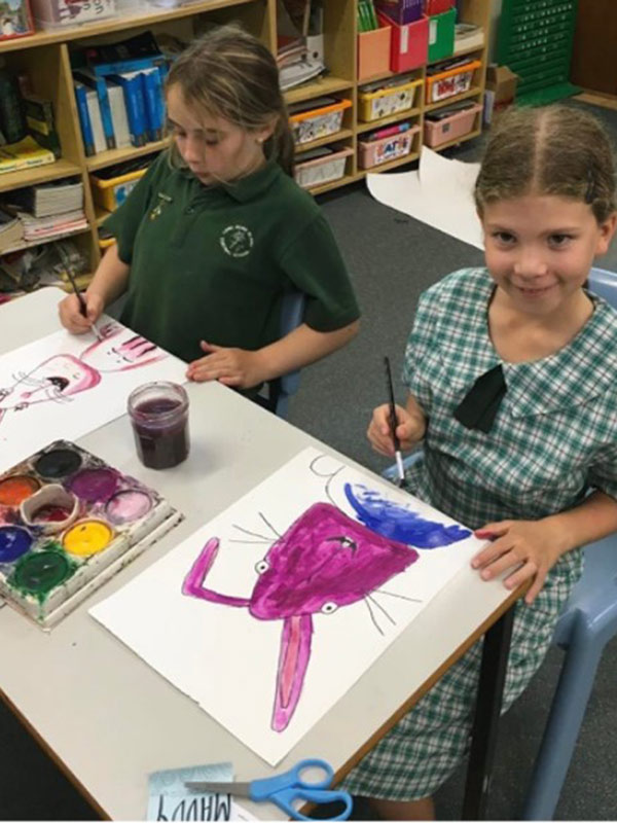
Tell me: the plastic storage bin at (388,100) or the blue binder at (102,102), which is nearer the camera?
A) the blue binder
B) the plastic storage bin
A

